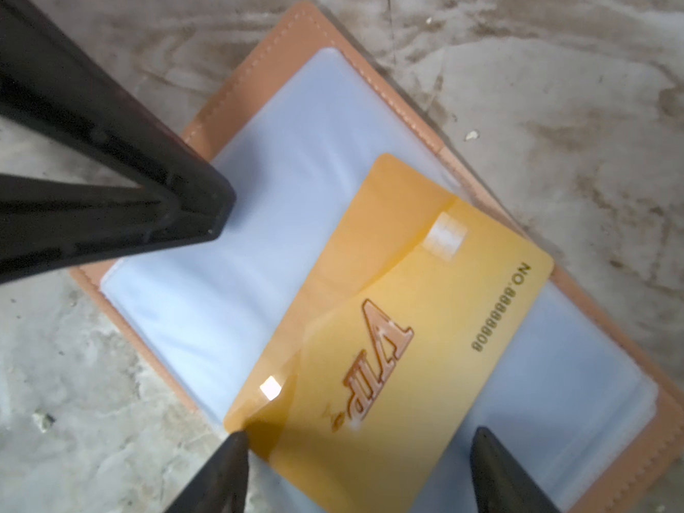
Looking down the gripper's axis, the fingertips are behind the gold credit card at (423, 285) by 0.018 metres.
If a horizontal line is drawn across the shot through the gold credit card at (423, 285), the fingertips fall below it.
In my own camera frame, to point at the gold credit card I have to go up.
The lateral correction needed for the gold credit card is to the right.
